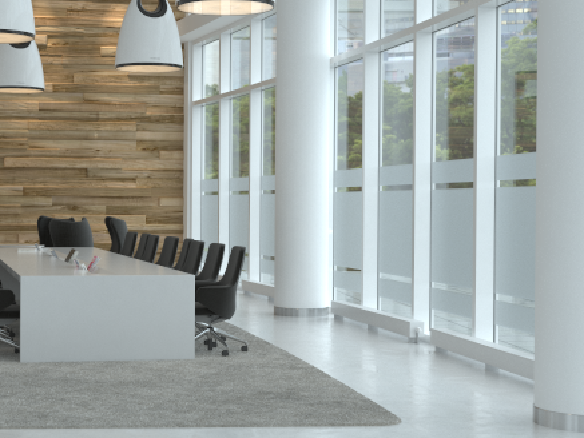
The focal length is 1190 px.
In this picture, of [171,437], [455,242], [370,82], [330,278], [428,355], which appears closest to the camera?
[171,437]

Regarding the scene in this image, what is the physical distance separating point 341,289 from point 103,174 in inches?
293

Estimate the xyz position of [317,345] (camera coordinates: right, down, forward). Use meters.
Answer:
(0.24, 1.22, 11.54)

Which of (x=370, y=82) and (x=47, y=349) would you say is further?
(x=370, y=82)

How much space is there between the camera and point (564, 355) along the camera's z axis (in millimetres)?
7386

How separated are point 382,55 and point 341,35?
1517mm

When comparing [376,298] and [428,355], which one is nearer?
[428,355]

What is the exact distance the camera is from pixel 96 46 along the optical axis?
21.1m

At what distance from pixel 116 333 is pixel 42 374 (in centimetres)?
104

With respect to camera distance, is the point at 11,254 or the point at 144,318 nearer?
the point at 144,318

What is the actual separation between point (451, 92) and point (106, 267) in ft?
12.4

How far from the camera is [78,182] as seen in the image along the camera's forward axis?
2102 cm

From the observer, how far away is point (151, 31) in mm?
14727

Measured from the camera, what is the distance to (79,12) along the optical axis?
21.0 metres

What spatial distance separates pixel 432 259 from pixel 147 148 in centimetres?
1008

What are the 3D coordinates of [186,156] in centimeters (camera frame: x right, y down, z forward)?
(-191, -112, 2137)

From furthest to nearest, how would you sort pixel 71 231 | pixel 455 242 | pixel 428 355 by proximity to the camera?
pixel 71 231 → pixel 455 242 → pixel 428 355

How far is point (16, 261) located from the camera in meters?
12.3

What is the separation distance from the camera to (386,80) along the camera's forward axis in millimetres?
13603

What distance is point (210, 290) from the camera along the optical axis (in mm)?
10440

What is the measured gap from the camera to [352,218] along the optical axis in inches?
579

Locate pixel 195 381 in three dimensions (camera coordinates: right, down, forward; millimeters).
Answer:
(-729, 1229, 8942)

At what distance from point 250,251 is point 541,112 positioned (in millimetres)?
11090
